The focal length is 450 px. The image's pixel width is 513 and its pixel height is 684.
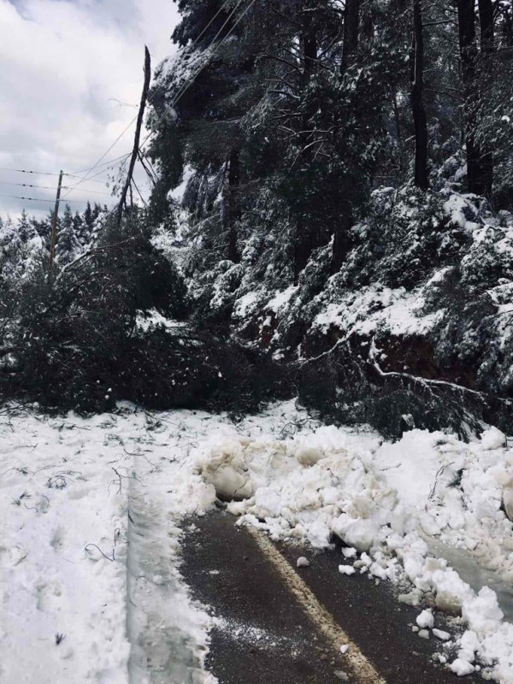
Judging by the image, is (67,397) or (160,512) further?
(67,397)

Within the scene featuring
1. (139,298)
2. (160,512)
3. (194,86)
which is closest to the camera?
(160,512)

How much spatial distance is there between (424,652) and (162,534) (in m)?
2.23

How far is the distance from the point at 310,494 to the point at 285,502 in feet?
0.85

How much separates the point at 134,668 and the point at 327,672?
103 cm

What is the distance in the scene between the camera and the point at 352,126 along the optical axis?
954 centimetres

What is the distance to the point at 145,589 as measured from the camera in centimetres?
310

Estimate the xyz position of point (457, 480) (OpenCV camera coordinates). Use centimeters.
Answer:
(185, 127, 416)

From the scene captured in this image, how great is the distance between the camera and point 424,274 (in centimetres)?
884

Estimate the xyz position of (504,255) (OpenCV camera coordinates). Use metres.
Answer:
(3.86, -1.35, 7.07)

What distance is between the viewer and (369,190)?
402 inches

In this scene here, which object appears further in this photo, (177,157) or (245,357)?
(177,157)

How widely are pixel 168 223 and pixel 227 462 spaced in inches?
378

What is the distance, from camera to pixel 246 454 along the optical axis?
16.1 feet

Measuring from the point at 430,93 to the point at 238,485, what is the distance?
53.2 ft

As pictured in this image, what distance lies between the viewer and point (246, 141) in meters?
11.8

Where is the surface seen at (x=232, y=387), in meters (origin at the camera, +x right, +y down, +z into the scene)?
(-0.44, 0.83, 8.20)

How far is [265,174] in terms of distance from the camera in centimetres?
1161

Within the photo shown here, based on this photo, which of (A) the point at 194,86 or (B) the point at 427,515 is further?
(A) the point at 194,86

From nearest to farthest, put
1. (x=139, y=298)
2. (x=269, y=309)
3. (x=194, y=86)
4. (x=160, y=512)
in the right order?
(x=160, y=512)
(x=139, y=298)
(x=269, y=309)
(x=194, y=86)

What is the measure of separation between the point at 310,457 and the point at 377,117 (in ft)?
26.8

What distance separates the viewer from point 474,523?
3.74 metres

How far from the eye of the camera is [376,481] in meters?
4.20
